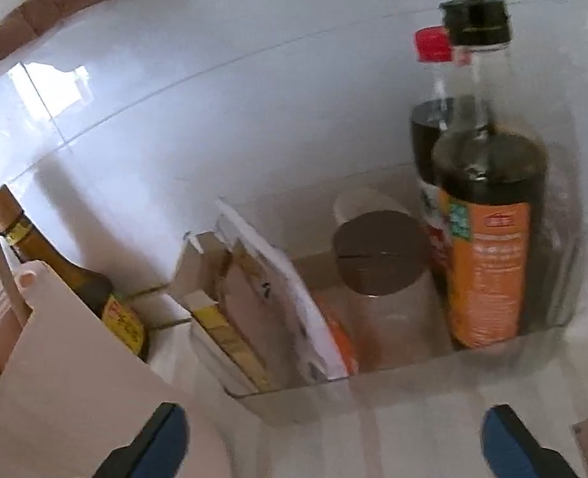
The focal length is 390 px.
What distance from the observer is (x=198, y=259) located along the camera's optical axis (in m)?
0.250

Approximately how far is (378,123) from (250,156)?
0.105 metres

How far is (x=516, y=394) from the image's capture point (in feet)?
0.801

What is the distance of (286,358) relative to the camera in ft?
0.944

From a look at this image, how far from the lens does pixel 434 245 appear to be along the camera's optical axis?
0.235 metres

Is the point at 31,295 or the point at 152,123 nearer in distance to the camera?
the point at 31,295

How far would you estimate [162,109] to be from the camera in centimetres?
29.6

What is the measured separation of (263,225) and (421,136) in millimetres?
167

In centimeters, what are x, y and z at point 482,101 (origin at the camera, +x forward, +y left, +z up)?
(17.6, -9.2, 7.3)

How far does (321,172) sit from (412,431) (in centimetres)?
21.8

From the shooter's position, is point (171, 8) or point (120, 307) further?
point (120, 307)

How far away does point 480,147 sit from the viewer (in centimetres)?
18.1

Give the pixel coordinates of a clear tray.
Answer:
[402,376]

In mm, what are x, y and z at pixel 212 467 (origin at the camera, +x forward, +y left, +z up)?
(243, 62, -158)

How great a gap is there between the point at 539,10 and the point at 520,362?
277 mm

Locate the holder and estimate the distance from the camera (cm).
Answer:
(80, 377), 16.6 cm

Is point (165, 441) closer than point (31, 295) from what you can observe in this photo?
Yes

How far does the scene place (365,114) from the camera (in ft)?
0.973

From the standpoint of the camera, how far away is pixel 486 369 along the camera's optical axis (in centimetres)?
25.5
